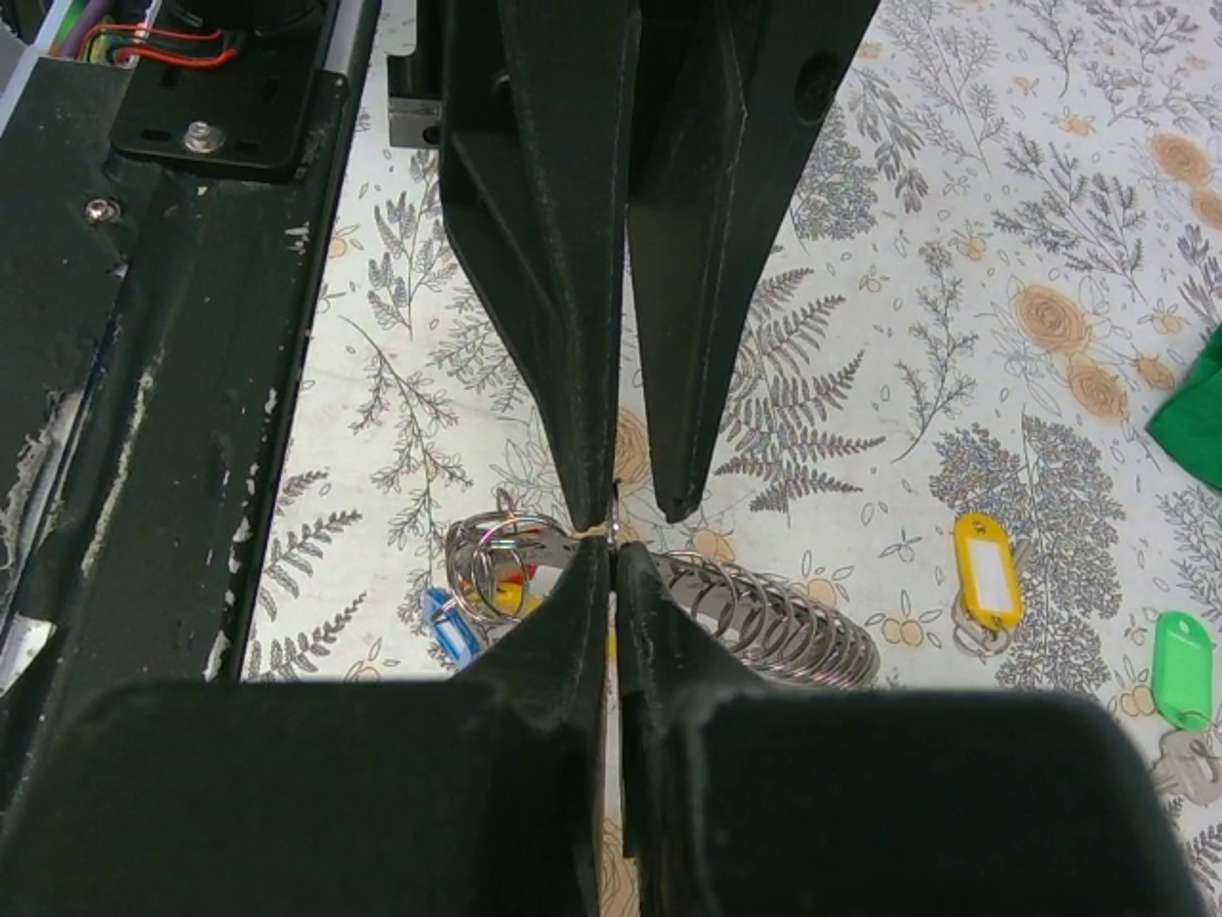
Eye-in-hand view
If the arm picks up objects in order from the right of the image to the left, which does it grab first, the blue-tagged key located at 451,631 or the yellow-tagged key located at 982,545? The yellow-tagged key
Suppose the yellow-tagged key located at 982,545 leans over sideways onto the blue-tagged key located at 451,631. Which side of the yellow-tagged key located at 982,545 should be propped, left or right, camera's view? Left
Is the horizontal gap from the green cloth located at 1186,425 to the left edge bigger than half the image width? Yes
